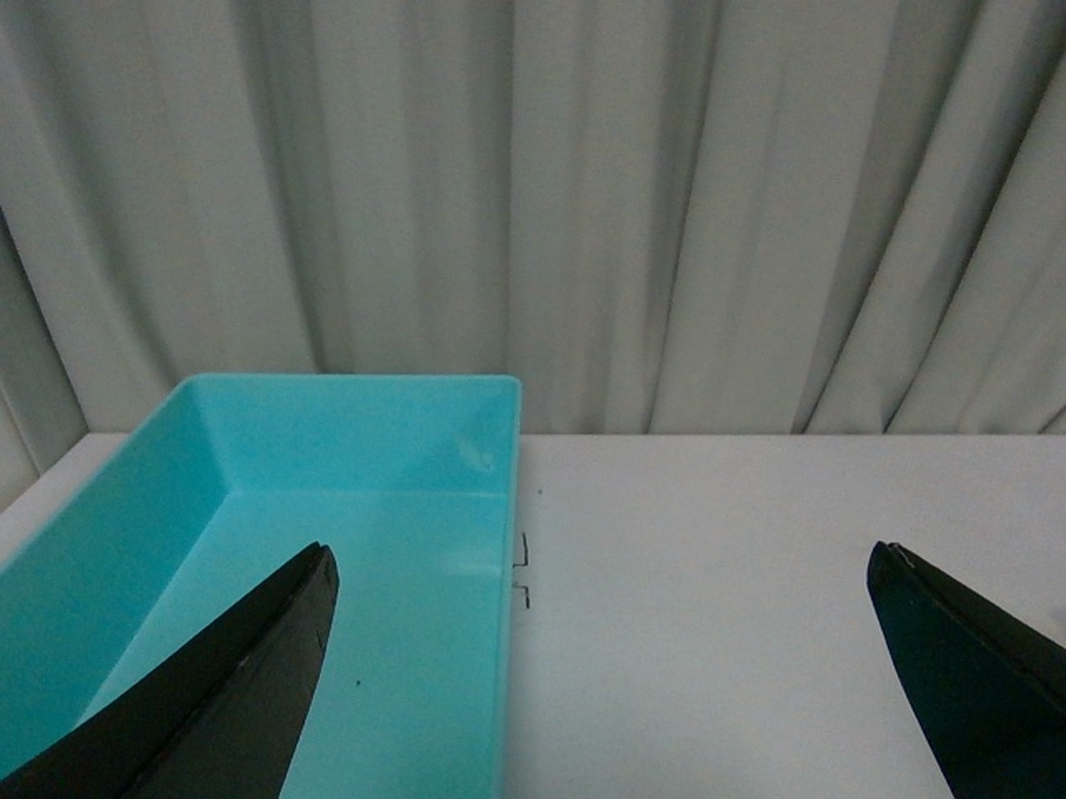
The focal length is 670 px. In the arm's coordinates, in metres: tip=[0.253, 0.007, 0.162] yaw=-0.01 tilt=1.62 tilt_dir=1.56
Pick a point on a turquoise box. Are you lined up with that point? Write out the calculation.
Turquoise box: at (252, 551)
Going straight down, the gripper lands: below the picture
Error right in the picture ≈ -0.198 m
Error up in the picture ≈ 0.284 m
Picture right, in the arm's axes = (cos(yaw), sin(yaw)) = (cos(-0.01), sin(-0.01)) = (1.000, -0.010)
Picture up, in the arm's axes = (-sin(yaw), cos(yaw)) = (0.010, 1.000)
Move = error right × picture right + error up × picture up = -0.198 × (1.000, -0.010) + 0.284 × (0.010, 1.000) = (-0.195, 0.286) m
Target = tip + move = (0.253, 0.007) + (-0.195, 0.286) = (0.058, 0.293) m
Distance to move = √((-0.195)² + 0.286²) = 0.346 m
Lined up (within 0.02 m)? 0.346 ≥ 0.02, so no
